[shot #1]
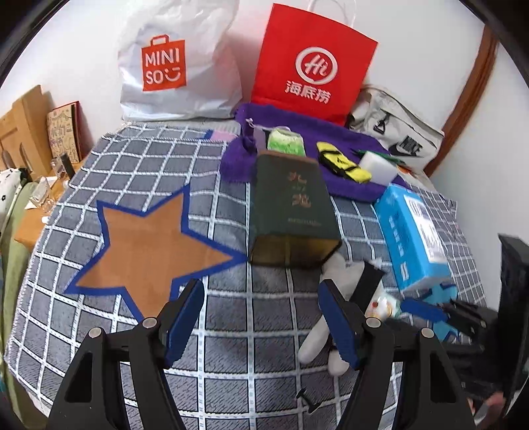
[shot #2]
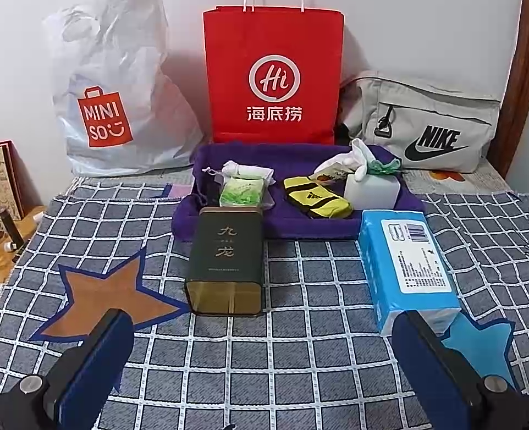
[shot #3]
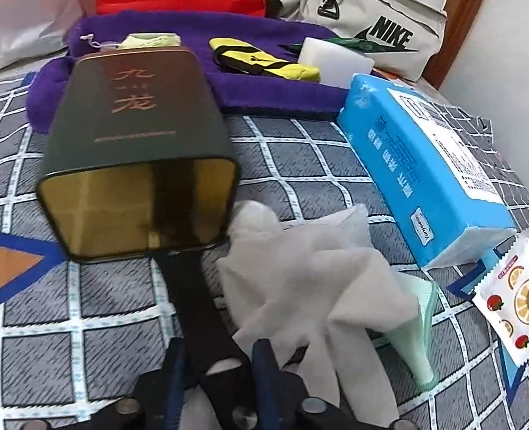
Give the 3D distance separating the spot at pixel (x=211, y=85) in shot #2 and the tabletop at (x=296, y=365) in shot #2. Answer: 0.454 metres.
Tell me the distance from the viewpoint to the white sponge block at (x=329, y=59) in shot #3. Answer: 0.290 metres.
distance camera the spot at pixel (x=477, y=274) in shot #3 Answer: 0.207 metres.
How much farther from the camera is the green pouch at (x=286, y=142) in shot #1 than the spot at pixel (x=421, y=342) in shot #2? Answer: 0.203 metres.
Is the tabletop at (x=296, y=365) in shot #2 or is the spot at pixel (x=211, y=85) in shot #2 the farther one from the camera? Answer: The spot at pixel (x=211, y=85) in shot #2.
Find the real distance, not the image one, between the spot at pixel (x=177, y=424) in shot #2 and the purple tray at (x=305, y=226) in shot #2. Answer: 0.286 metres.
